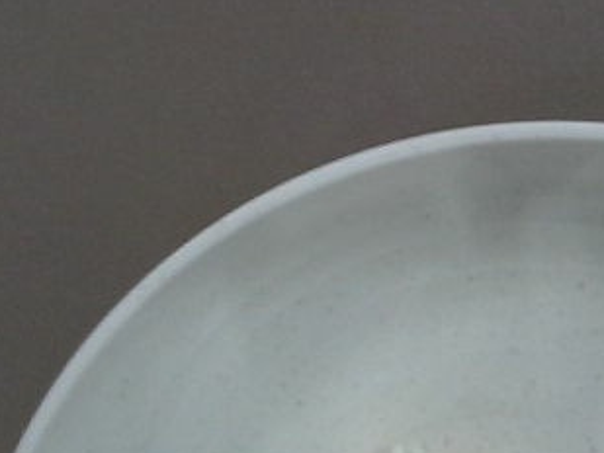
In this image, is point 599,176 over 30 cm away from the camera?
no
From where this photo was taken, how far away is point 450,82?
~17 cm
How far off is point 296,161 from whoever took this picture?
~18 cm
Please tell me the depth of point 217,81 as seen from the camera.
~18 cm
